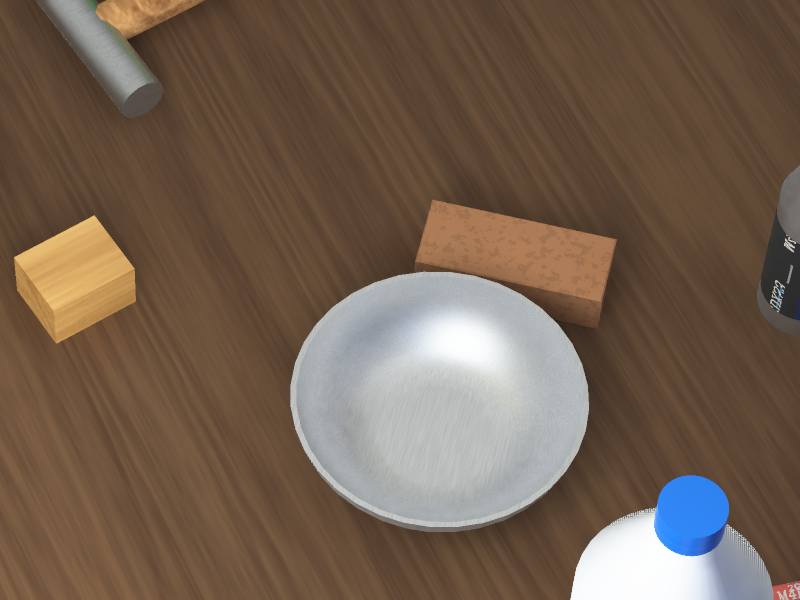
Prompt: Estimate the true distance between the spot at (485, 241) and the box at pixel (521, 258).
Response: 2 cm.

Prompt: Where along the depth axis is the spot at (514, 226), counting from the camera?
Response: 188 cm.

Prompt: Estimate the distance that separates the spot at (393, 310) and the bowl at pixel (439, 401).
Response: 5 cm.

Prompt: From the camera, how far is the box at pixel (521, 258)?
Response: 187 cm.

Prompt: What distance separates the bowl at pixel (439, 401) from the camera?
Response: 185 cm.

